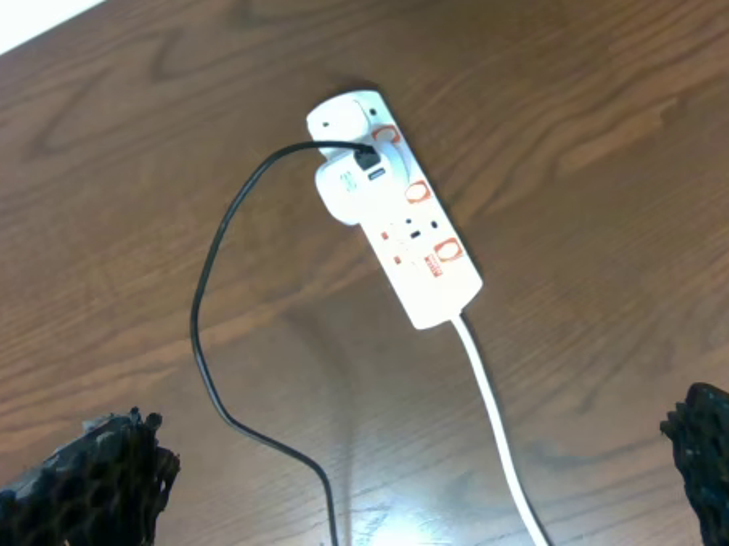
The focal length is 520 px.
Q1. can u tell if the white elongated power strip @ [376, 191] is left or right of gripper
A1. left

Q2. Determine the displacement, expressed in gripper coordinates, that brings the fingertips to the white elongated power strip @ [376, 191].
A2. 1.9 centimetres to the left, then 4.9 centimetres down, then 30.6 centimetres forward

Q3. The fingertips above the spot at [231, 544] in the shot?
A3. yes

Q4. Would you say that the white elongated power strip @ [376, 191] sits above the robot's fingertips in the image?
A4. yes

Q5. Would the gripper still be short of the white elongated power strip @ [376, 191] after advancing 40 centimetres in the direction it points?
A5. no

